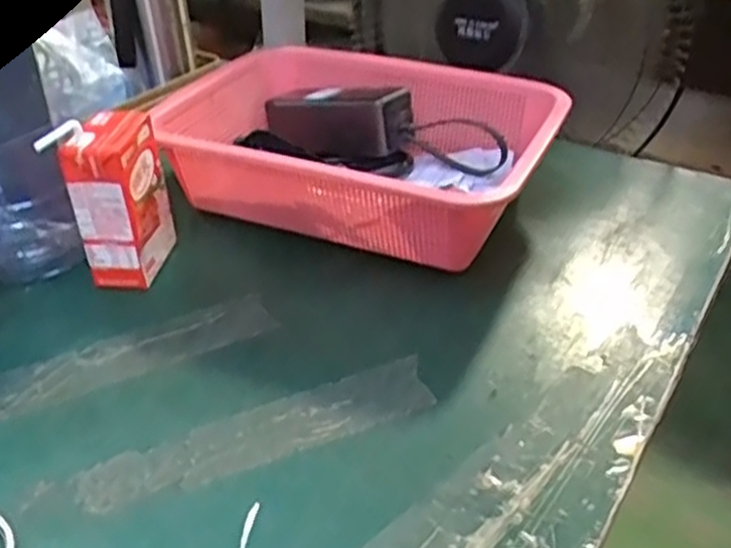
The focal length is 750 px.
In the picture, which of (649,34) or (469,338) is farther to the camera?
(649,34)

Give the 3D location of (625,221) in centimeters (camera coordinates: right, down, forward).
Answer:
(20.4, -4.1, 58.9)

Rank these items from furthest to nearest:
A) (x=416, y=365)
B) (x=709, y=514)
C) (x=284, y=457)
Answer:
(x=709, y=514) → (x=416, y=365) → (x=284, y=457)

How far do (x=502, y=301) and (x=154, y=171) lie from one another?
0.261m

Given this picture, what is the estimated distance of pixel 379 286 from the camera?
1.731 ft

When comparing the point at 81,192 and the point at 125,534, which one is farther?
the point at 81,192

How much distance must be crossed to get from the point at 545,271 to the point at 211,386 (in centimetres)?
24.2

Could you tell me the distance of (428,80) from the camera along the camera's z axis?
2.155 ft

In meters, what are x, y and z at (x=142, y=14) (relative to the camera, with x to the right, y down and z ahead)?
(-0.203, -0.236, 0.685)

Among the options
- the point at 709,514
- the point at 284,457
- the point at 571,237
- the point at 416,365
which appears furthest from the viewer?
the point at 709,514

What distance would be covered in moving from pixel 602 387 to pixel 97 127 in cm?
36.3

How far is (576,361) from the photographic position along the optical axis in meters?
0.466

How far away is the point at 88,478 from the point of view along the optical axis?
1.298 feet

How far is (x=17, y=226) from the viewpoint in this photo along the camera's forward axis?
536 millimetres

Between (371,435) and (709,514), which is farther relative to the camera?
(709,514)

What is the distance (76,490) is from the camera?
39.0 cm

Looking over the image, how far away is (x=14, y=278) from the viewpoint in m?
0.544

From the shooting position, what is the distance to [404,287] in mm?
528

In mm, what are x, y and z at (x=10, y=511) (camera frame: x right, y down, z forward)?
(-178, 119, 377)

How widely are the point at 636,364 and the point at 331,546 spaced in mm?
222

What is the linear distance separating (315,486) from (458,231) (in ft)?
0.645

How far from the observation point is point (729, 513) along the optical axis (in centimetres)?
123.3

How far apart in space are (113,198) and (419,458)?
0.260m
